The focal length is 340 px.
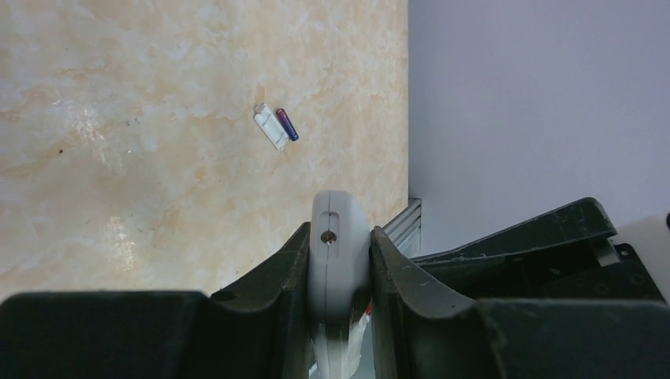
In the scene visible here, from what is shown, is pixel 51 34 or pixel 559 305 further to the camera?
pixel 51 34

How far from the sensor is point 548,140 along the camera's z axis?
663 millimetres

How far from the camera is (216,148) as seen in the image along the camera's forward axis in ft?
1.099

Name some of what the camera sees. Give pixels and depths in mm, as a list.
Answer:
- dark blue-purple battery (287, 125): 410 mm
- white remote control (340, 237): 111 mm

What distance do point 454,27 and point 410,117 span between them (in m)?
0.206

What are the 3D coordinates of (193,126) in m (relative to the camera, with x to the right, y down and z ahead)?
(-0.134, -0.057, 0.310)

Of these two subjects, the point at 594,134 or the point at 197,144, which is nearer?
the point at 197,144

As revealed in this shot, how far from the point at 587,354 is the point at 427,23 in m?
0.793

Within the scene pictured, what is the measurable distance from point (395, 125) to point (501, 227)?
0.339m

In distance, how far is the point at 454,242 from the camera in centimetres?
83.9

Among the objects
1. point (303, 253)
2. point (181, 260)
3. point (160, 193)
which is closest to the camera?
point (303, 253)

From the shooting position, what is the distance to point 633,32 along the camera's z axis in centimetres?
55.3

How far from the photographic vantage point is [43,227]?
226 millimetres

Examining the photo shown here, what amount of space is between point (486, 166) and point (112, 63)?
69.3 centimetres

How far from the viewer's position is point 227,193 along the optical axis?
0.352 m

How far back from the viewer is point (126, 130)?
26.2 centimetres

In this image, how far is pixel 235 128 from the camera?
1.147ft

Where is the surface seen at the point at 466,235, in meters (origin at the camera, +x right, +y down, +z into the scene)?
(0.302, 0.111, 0.816)
